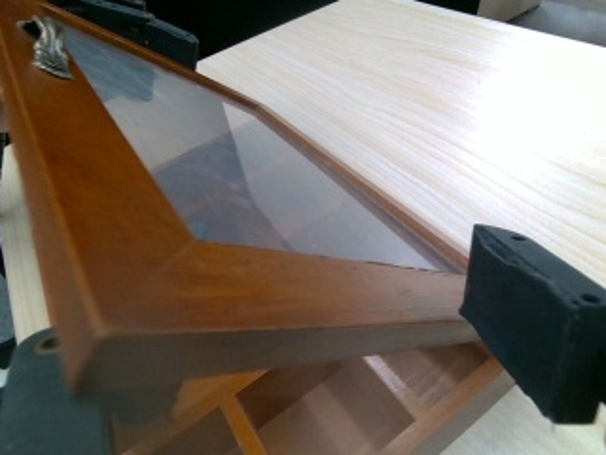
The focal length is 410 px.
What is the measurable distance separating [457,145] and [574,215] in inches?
4.40

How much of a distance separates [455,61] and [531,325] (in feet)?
1.507

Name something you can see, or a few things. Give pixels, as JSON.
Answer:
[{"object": "metal clasp", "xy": [48, 46]}, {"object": "lid", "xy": [214, 275]}]

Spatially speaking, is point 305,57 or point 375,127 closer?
point 375,127

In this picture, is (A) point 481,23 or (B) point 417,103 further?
(A) point 481,23

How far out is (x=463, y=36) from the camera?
50.0 cm

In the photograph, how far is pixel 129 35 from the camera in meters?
0.294

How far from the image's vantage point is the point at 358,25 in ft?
1.892

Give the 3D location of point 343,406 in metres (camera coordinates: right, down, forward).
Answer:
(0.021, 0.094, 0.217)

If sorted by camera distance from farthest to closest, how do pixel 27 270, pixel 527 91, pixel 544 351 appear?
pixel 527 91 > pixel 27 270 > pixel 544 351

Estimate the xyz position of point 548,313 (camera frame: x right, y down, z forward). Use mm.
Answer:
(41, 14, 69)

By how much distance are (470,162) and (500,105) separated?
0.091 metres

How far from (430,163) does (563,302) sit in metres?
0.300

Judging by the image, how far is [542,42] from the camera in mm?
458

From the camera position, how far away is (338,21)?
0.597 meters

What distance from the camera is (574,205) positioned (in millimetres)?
293

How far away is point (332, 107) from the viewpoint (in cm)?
44.1

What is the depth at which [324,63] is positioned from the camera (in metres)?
0.513
